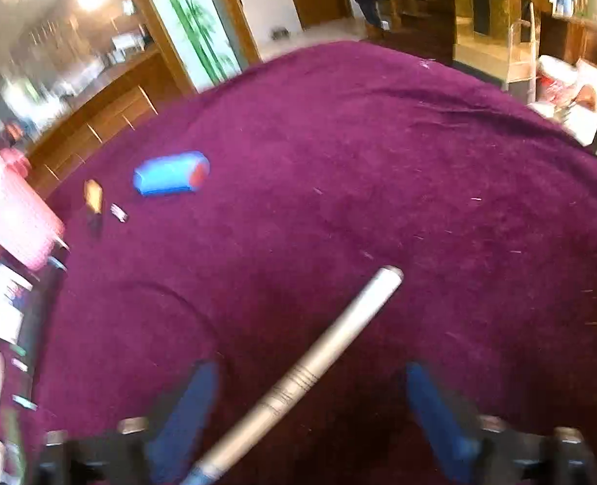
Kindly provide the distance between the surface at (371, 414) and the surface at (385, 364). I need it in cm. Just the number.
2.3
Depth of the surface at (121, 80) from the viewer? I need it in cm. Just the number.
72.3
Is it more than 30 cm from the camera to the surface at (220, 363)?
no
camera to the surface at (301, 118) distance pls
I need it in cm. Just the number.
26.3
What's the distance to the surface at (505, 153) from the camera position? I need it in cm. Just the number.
17.6
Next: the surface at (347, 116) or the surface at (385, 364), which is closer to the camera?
surface at (385, 364)
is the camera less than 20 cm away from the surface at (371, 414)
yes
